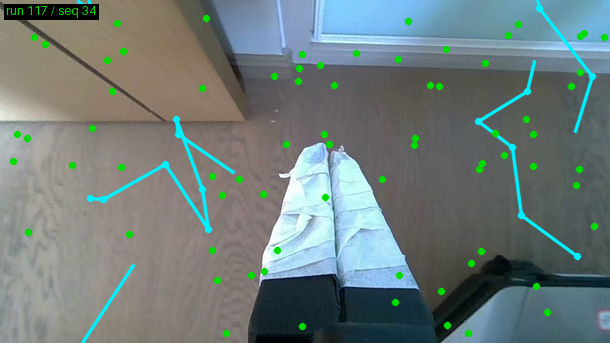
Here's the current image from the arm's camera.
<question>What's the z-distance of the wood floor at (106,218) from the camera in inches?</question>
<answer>25.3 inches</answer>
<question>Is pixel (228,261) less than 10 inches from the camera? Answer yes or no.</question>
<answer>no</answer>
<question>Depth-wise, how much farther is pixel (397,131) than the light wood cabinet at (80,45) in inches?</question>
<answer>12.6 inches</answer>
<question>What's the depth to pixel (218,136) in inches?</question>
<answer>26.4 inches</answer>
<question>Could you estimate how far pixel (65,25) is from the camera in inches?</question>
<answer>12.8 inches</answer>
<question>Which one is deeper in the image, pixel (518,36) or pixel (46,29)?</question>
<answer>pixel (518,36)</answer>
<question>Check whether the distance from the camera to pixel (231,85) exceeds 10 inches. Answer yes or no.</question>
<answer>yes</answer>
